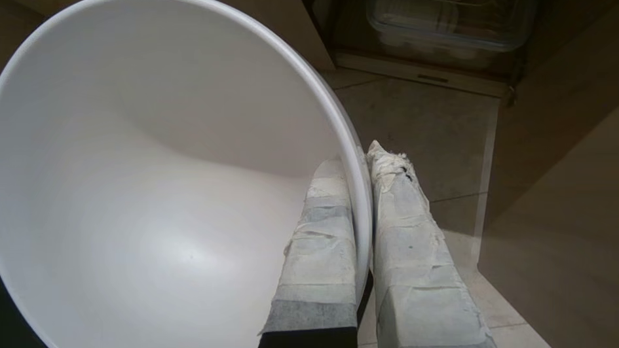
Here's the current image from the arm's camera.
**Question:** How far is the spot at pixel column 175, row 40 from me, looking through this camera (metres)?
**Answer:** 0.131 metres.

**Question:** Could you estimate how far the spot at pixel column 256, row 288 is from the camera (metres)?
**Answer:** 0.164 metres.

**Question:** How far away from the viewer does the spot at pixel column 245, row 43 sit (metres)?
**Answer:** 0.127 metres.

**Question:** Of the spot at pixel column 600, row 243 and the spot at pixel column 528, row 102, which sits deeper in the scene?
**Answer:** The spot at pixel column 528, row 102.

